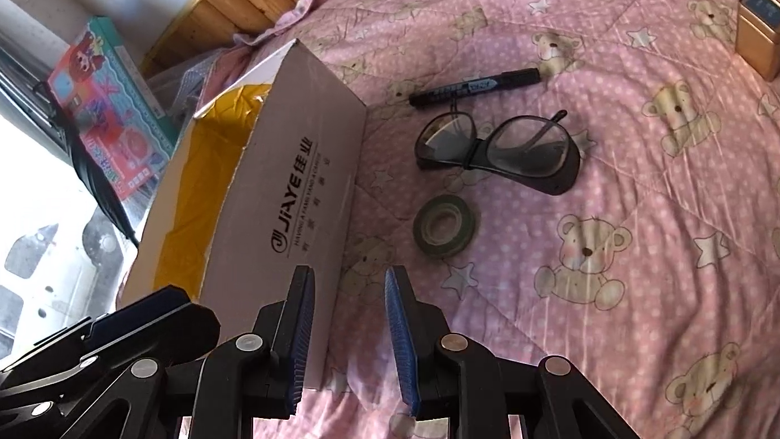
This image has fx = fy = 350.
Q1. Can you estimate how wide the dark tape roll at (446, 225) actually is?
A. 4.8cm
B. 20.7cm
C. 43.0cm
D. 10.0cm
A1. A

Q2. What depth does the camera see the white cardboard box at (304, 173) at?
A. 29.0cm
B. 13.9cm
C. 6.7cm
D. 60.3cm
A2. A

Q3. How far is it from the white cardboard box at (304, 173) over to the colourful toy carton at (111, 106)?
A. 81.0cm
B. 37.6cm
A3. A

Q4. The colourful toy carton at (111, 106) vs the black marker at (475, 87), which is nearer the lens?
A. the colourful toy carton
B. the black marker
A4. B

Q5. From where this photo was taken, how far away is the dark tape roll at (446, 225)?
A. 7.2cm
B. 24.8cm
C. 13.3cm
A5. B

